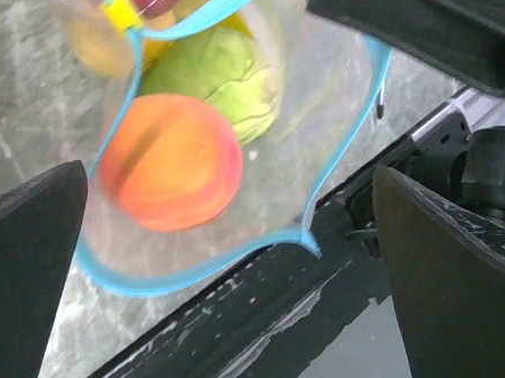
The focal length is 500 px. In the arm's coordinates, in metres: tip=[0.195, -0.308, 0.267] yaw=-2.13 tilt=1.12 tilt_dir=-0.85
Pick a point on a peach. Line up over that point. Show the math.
Peach: at (170, 165)
Where the gripper would land: (123, 181)
Gap right in the picture ≈ 0.019 m
Gap up in the picture ≈ 0.008 m
Picture right, in the arm's axes = (cos(yaw), sin(yaw)) = (cos(-2.13), sin(-2.13)) = (-0.531, -0.848)
Picture up, in the arm's axes = (-sin(yaw), cos(yaw)) = (0.848, -0.531)
Move = gap right × picture right + gap up × picture up = 0.019 × (-0.531, -0.848) + 0.008 × (0.848, -0.531) = (-0.003, -0.020) m
New position = tip + move = (0.195, -0.308) + (-0.003, -0.020) = (0.192, -0.328) m
Length of the move = √((-0.003)² + (-0.020)²) = 0.02022 m
Lined up already (within 0.02 m)? 0.02022 ≥ 0.02, so no
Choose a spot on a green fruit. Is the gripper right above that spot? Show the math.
Green fruit: at (215, 67)
Where the gripper would land: (123, 181)
Gap right in the picture ≈ 0.063 m
Gap up in the picture ≈ 0.073 m
Picture right, in the arm's axes = (cos(yaw), sin(yaw)) = (cos(-2.13), sin(-2.13)) = (-0.531, -0.848)
Picture up, in the arm's axes = (-sin(yaw), cos(yaw)) = (0.848, -0.531)
Move = gap right × picture right + gap up × picture up = 0.063 × (-0.531, -0.848) + 0.073 × (0.848, -0.531) = (0.028, -0.092) m
New position = tip + move = (0.195, -0.308) + (0.028, -0.092) = (0.223, -0.400) m
Length of the move = √(0.028² + (-0.092)²) = 0.096 m
Lined up (within 0.02 m)? 0.096 ≥ 0.02, so no
